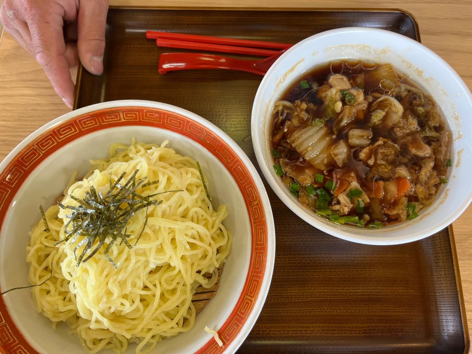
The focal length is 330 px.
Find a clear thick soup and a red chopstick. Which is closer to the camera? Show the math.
Clear thick soup: pixel (359, 144), depth ≈ 26.5 cm
Red chopstick: pixel (215, 40), depth ≈ 30.9 cm
Depths: 26.5 < 30.9
Answer: clear thick soup
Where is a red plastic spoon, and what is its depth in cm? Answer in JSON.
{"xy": [213, 63], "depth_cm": 30.2}
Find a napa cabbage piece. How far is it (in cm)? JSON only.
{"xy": [313, 145], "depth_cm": 26.3}
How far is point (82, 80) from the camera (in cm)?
28.7
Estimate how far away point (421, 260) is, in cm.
26.6
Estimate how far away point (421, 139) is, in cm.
26.7
